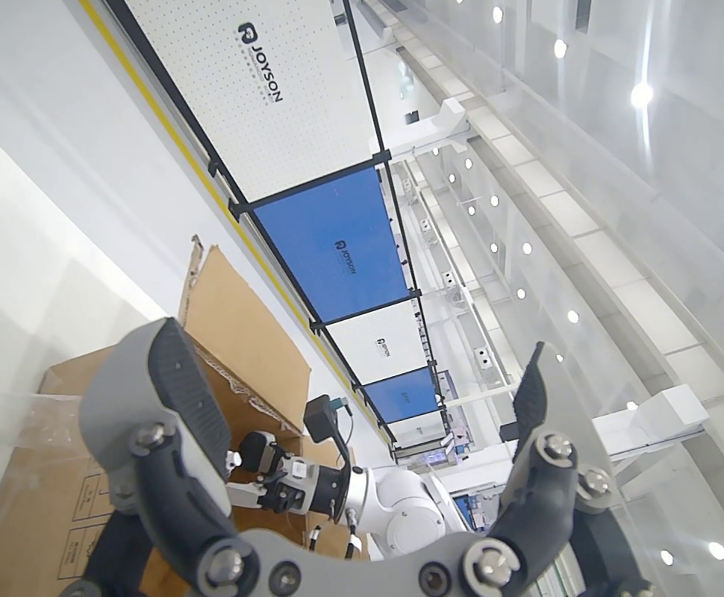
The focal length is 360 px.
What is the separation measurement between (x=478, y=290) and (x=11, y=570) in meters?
7.409

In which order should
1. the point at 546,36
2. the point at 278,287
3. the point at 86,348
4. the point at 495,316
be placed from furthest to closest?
the point at 495,316, the point at 546,36, the point at 278,287, the point at 86,348

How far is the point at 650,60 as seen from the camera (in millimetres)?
3730

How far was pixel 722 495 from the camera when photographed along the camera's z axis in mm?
3415

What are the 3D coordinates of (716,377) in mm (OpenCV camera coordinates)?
(3952, 869, 3692)

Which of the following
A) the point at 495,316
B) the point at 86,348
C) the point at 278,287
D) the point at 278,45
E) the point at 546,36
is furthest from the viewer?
the point at 495,316

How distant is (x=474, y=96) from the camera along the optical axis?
6778 millimetres

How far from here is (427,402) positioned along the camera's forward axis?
4.811 meters

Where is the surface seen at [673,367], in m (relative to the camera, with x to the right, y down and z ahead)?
(3.585, 0.785, 3.912)

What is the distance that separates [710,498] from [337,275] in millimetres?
4875

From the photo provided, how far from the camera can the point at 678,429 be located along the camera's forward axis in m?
3.561

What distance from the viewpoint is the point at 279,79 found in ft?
6.692

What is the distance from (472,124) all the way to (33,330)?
7334 millimetres

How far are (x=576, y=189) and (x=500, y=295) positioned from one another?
91.26 inches

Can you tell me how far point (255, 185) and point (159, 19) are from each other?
38.08 inches

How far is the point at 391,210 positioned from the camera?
2.730 metres

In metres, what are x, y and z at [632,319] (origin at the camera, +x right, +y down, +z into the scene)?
(3.399, 0.254, 4.390)

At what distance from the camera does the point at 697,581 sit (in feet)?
12.370

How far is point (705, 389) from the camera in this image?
367.1cm

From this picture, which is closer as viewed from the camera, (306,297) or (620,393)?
(306,297)

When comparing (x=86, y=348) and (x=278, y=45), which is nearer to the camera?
(x=86, y=348)

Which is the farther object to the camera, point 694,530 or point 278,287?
point 694,530

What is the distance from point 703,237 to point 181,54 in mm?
5064
